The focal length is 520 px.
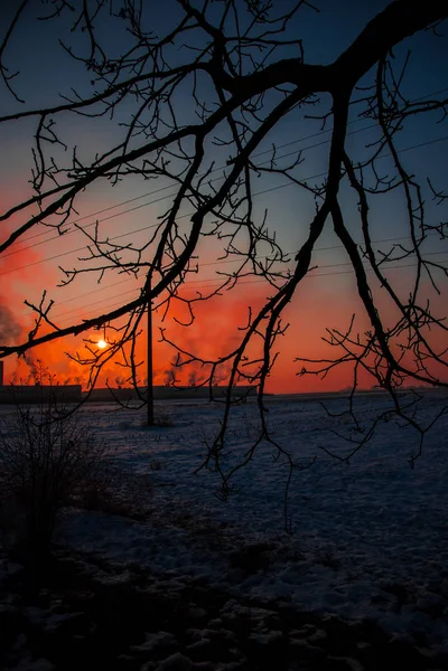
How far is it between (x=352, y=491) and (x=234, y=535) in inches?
142

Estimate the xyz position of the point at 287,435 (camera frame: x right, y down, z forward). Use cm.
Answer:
(236, 373, 1928)

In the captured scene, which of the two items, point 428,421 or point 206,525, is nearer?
point 206,525

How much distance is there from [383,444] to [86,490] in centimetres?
958

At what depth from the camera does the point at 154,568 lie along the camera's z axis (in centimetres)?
648

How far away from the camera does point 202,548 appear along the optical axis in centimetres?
712

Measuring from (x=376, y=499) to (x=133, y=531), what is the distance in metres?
4.62

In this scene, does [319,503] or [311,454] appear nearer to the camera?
[319,503]

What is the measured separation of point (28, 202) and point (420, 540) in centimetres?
701

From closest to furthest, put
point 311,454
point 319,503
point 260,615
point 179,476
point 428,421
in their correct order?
point 260,615
point 319,503
point 179,476
point 311,454
point 428,421

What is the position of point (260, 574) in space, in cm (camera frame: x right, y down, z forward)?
(44, 288, 623)

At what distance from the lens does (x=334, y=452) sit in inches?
585

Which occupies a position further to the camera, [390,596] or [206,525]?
[206,525]

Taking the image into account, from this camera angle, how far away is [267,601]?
216 inches

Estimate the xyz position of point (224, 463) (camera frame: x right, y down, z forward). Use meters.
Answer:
(0.01, 3.31, 13.38)

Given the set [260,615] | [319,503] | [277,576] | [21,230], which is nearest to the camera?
[21,230]

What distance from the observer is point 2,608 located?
5176mm

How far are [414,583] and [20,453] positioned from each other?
5052 mm

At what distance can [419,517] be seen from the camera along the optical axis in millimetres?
8469

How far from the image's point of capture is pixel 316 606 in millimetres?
5312

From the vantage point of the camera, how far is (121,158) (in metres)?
2.82

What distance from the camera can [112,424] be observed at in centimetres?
2684

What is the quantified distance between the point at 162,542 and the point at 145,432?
15.1m
